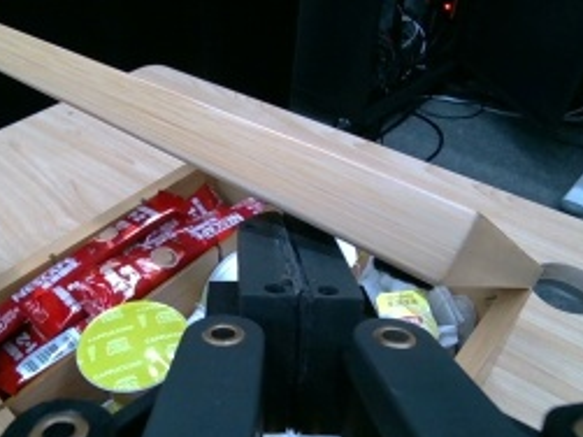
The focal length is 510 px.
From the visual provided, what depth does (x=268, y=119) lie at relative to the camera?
560 millimetres

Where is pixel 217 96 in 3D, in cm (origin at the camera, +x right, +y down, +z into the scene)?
(-9.0, -14.5, 60.2)

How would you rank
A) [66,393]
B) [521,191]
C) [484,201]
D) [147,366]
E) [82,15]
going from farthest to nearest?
[521,191], [82,15], [484,201], [66,393], [147,366]

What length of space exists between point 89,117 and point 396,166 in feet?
1.13

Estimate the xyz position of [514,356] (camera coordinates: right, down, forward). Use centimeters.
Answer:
(13.9, 8.7, 32.9)

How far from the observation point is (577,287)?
0.40 meters

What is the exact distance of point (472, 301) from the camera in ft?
0.92

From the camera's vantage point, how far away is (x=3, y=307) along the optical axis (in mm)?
254

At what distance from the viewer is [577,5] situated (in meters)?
1.44

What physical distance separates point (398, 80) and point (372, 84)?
0.556 ft

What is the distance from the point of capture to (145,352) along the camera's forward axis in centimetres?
22.1

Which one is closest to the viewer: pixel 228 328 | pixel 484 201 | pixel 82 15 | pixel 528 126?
pixel 228 328

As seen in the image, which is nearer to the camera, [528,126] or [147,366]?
[147,366]

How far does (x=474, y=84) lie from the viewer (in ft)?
6.85

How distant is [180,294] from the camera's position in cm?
28.1

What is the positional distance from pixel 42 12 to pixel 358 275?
3.226 feet

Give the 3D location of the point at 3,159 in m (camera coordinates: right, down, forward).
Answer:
(-0.298, -0.062, 0.497)

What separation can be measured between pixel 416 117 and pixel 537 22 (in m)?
0.46

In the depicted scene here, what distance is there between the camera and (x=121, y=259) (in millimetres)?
274

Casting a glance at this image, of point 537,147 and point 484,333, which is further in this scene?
point 537,147

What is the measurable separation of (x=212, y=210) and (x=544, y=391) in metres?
0.23

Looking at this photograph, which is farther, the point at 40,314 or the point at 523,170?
the point at 523,170

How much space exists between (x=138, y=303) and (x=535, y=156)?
169.3 cm
